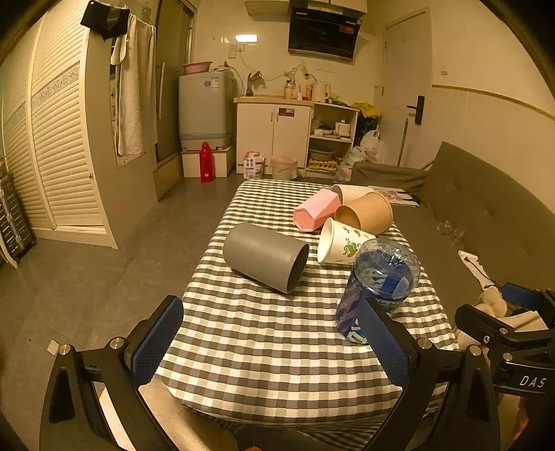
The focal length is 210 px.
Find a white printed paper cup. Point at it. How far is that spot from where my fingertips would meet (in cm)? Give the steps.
Where the fingertips would meet: at (268, 293), depth: about 13.1 cm
White printed paper cup: at (342, 243), depth: about 29.0 cm
Forward = object depth - fingertip depth = 29.0 - 13.1 = 15.9 cm
Right of the fingertips: about 10.3 cm
Down from the fingertips: about -2.6 cm
Total distance = sqrt(forward^2 + right^2 + down^2) = sqrt(15.9^2 + 10.3^2 + (-2.6)^2) = 19.1 cm
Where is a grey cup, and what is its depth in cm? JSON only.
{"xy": [265, 257], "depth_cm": 25.4}
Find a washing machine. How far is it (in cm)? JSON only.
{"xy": [205, 104], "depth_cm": 162.5}
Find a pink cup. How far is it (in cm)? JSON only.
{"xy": [316, 210], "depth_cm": 38.3}
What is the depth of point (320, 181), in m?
2.074
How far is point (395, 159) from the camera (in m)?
1.643
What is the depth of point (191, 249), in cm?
113.5
